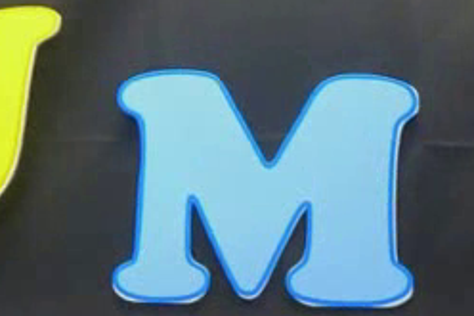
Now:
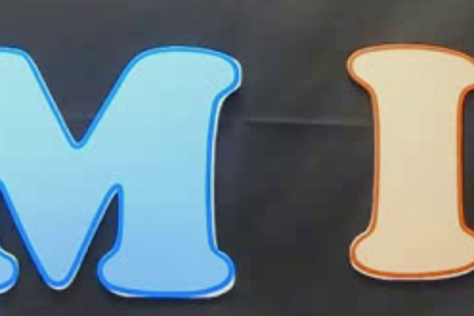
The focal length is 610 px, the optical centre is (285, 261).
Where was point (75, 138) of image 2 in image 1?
[266, 158]
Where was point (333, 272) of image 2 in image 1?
out of view
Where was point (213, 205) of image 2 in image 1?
[395, 222]
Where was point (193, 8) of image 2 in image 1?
[367, 36]
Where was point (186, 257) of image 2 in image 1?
[369, 270]
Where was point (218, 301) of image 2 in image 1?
[396, 311]
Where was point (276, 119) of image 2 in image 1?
[449, 143]
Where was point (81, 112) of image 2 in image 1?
[271, 133]
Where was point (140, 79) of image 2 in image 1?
[326, 104]
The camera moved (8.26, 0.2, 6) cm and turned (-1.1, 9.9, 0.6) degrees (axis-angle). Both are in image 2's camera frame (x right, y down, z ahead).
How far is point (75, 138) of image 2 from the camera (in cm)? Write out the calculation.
In image 1: (266, 158)
Lens distortion: too large to triangulate
Depth ≈ 59.5 cm
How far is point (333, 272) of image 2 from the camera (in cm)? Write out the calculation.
In image 1: out of view, so can't triangulate
Depth ≈ 64.0 cm
